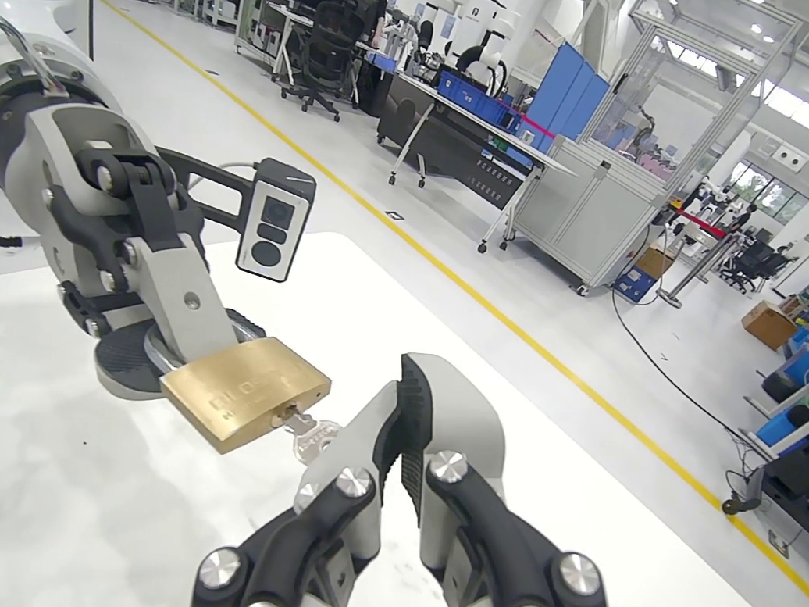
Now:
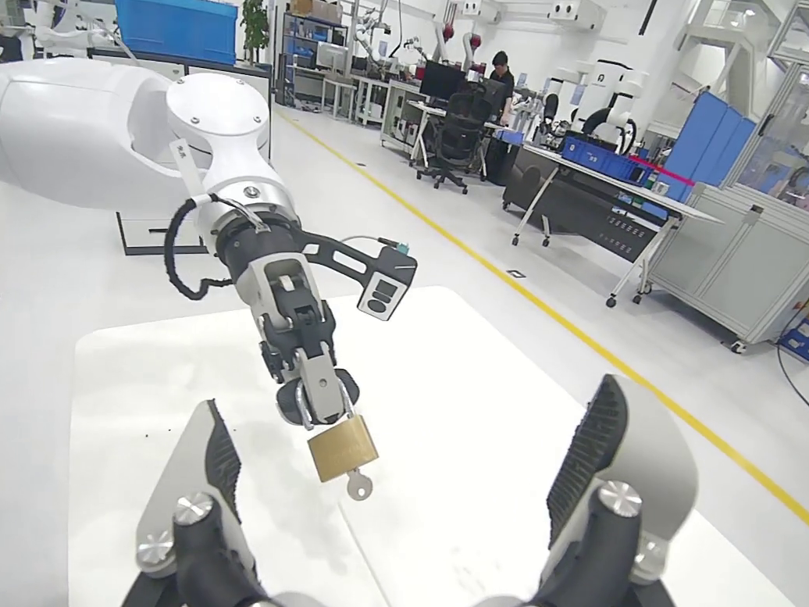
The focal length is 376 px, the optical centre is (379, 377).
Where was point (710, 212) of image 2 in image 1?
[567, 164]
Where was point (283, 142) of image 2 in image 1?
[110, 35]
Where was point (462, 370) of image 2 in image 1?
[372, 333]
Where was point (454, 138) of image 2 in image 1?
[323, 55]
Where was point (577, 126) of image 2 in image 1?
[451, 61]
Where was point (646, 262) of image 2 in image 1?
[512, 209]
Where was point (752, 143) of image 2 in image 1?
[607, 100]
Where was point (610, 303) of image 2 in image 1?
[481, 249]
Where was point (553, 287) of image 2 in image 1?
[430, 231]
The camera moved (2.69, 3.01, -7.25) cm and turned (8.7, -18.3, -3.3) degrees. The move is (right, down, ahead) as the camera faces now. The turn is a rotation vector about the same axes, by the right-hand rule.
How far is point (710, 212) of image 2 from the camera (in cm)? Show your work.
Match in image 1: (567, 164)
Lens distortion: too large to triangulate
Estimated depth ~ 223.1 cm
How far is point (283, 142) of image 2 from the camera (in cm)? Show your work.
Match in image 1: (110, 35)
Lens distortion: too large to triangulate
Estimated depth ~ 434.4 cm
